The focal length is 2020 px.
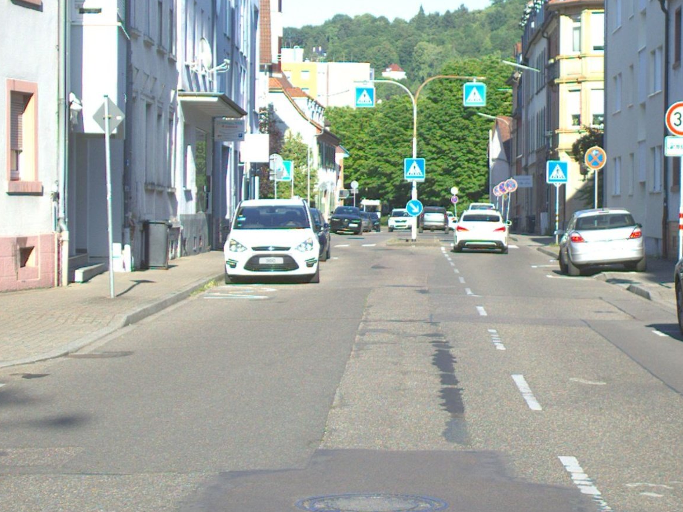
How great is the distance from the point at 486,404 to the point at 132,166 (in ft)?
83.0

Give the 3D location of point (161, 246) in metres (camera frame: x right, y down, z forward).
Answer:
(-3.89, -0.21, 43.52)

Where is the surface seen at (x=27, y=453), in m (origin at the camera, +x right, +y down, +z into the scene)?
(-1.95, 1.22, 12.53)

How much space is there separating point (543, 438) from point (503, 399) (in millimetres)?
2636

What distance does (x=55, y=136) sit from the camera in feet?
106

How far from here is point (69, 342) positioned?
22.0 metres

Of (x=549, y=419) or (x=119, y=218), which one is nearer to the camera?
(x=549, y=419)

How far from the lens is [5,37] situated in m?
30.1

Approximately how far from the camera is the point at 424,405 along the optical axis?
51.2ft

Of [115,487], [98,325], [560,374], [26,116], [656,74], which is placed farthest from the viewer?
[656,74]

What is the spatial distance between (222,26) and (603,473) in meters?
46.6

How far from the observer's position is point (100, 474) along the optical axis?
452 inches

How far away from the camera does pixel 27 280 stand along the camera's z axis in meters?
31.0

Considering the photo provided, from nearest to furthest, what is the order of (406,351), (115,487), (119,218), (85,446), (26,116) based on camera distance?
(115,487) < (85,446) < (406,351) < (26,116) < (119,218)

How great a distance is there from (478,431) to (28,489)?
4.10 meters

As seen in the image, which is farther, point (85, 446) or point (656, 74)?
point (656, 74)

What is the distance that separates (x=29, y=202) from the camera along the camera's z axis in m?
31.2

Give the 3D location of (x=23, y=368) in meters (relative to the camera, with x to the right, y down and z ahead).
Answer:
(-2.95, 1.04, 18.75)

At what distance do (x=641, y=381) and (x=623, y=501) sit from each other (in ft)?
24.4

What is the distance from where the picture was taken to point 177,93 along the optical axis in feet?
153

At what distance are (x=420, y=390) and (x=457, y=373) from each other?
160 centimetres

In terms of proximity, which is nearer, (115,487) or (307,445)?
(115,487)

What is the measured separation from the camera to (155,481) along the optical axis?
11235 millimetres
